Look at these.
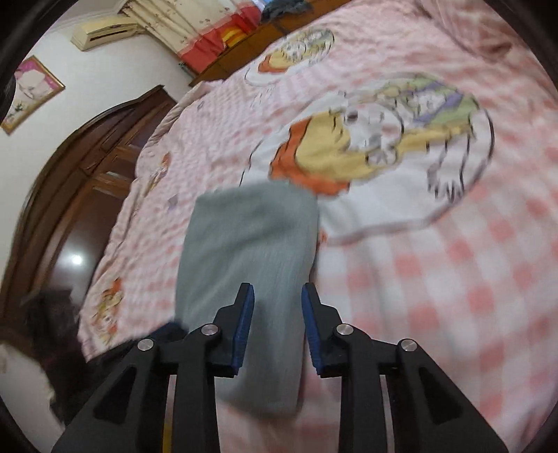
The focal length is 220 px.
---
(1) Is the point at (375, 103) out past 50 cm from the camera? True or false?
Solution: false
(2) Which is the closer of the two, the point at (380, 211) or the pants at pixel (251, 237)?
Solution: the point at (380, 211)
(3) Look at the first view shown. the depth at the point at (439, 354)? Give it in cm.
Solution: 7.4 cm
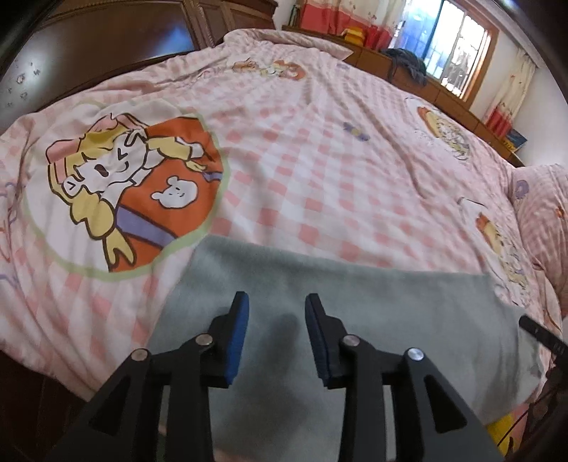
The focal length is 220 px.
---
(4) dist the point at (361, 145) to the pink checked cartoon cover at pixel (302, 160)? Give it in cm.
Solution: 15.9 cm
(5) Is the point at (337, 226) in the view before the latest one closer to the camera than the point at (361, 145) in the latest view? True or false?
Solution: true
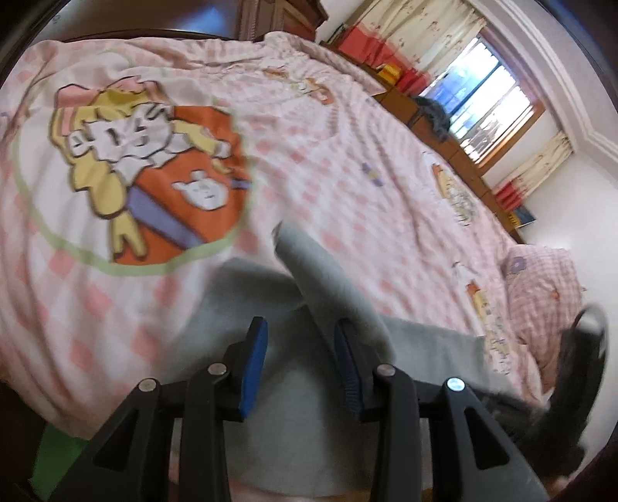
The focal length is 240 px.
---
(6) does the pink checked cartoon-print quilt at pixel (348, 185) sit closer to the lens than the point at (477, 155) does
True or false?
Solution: true
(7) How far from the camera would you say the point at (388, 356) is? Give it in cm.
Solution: 13.4 cm
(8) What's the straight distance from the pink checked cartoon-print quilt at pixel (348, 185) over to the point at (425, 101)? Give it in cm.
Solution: 222.9 cm
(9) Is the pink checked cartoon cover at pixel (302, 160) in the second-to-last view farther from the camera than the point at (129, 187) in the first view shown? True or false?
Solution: false
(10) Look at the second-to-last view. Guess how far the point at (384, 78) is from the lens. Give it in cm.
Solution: 143.8 cm
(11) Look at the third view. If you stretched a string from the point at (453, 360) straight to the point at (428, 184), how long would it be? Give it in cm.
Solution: 66.2 cm
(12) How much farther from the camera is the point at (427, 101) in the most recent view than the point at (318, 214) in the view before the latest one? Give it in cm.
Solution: 140.8 cm
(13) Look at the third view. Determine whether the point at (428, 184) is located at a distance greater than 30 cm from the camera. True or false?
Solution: true
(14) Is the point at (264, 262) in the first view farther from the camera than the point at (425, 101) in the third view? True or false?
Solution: false
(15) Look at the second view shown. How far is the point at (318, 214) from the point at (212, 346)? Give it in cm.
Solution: 14.9 cm
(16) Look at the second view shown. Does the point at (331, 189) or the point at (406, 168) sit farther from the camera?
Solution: the point at (406, 168)
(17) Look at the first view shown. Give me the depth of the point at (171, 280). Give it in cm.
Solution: 27.9 cm
